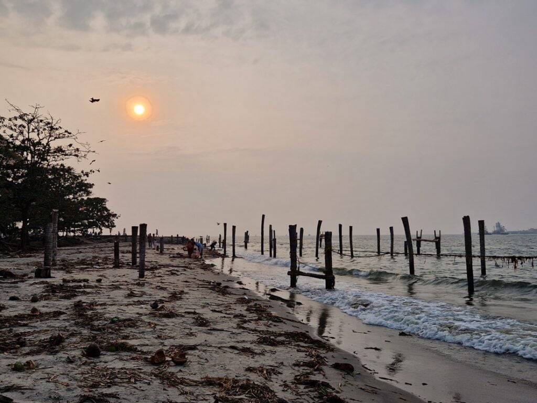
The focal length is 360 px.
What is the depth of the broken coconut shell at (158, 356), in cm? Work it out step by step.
Opposite edges: (149, 358), (166, 358)
Real span ~ 21.3 cm
Apparent span = 166 - 149 = 17 px
Depth = focal length * real span / apparent span = 360 * 21.3 / 17 = 451.1 cm
